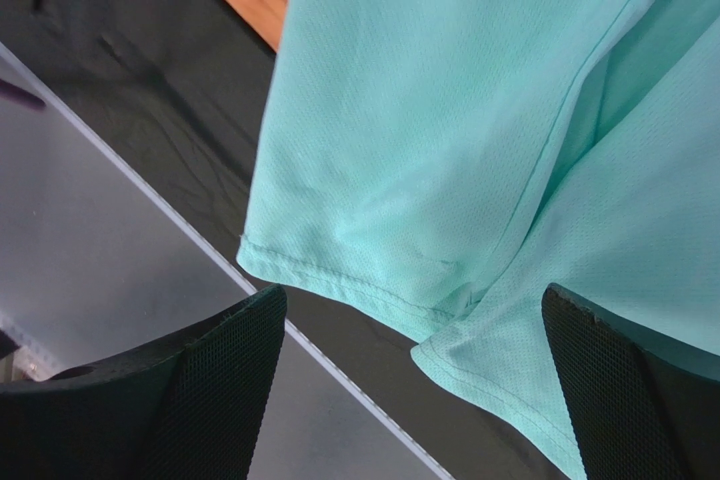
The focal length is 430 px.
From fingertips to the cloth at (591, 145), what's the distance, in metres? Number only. 0.074
